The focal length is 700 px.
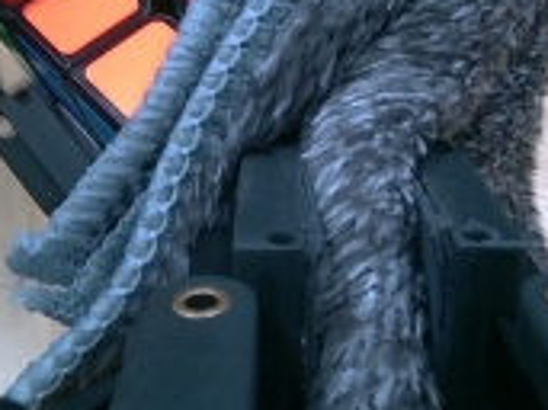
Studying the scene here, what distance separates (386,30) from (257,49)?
0.019 meters

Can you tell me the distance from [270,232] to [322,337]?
0.047 ft

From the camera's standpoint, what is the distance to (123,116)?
0.122 metres

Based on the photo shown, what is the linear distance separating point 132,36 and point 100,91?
0.012 meters

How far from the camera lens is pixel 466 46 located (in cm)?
9.5

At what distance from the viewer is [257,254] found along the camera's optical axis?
0.073 m

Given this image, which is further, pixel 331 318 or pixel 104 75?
pixel 104 75

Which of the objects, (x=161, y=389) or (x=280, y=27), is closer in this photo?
(x=161, y=389)

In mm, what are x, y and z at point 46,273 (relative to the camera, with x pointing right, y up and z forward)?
(-30, -9, 93)

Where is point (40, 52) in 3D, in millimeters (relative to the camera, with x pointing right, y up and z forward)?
(-43, 28, 126)

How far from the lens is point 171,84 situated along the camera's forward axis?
0.090 metres

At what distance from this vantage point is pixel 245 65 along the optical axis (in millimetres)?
88

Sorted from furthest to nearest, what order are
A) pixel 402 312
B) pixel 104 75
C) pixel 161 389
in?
pixel 104 75 → pixel 402 312 → pixel 161 389

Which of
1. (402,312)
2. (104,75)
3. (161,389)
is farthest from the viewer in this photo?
(104,75)

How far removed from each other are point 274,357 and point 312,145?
29mm

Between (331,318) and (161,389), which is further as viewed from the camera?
(331,318)

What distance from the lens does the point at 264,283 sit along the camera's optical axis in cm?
7.4

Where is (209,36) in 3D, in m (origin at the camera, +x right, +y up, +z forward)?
(-0.008, 0.022, 0.091)

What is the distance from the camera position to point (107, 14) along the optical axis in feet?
0.421

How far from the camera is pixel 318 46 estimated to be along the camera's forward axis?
0.091 meters

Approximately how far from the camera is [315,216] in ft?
0.282

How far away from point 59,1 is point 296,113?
0.062 meters
